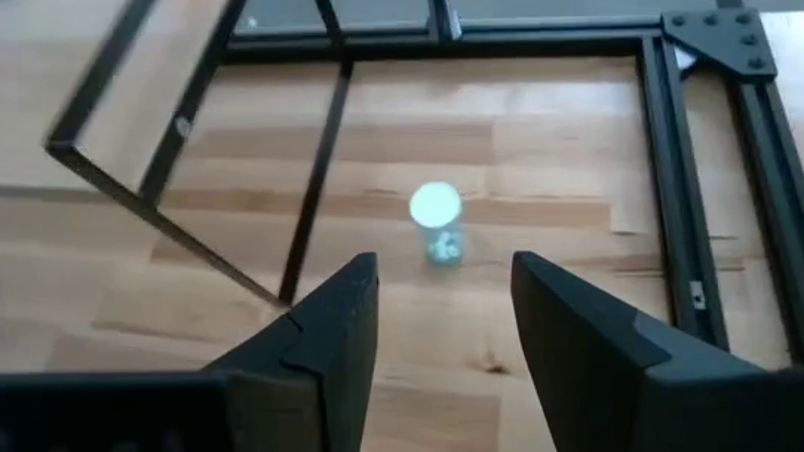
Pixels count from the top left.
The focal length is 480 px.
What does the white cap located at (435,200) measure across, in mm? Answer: 26 mm.
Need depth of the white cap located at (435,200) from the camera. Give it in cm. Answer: 25.2 cm.
